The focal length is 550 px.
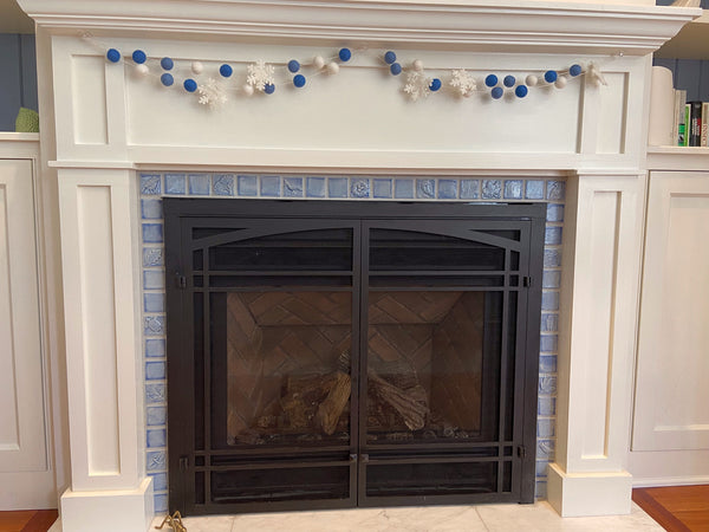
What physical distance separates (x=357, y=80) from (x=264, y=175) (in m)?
0.39

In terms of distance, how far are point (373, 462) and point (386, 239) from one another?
726 millimetres

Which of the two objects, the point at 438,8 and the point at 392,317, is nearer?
the point at 438,8

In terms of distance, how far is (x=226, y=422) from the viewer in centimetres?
175

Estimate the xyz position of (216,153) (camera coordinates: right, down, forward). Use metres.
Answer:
(-0.39, -0.32, 1.57)

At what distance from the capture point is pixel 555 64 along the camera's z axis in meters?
1.62

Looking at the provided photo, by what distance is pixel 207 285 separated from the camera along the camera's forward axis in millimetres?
1679

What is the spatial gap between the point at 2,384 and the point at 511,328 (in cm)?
164

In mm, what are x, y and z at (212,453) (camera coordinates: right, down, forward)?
(-448, 589, 1726)

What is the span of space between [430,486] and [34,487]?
4.24 ft

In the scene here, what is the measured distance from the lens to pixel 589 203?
1.68 meters

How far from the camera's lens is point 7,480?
5.81 feet

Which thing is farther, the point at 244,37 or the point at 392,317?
the point at 392,317

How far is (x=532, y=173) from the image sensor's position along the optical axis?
5.52 feet

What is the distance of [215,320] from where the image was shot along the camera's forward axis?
171 centimetres

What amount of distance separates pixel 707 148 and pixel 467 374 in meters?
1.08

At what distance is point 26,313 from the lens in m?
1.73

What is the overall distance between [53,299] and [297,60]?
3.41 feet

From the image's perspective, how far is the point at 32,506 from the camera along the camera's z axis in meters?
1.78

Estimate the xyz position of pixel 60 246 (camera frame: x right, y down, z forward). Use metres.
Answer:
(-0.87, -0.06, 1.63)
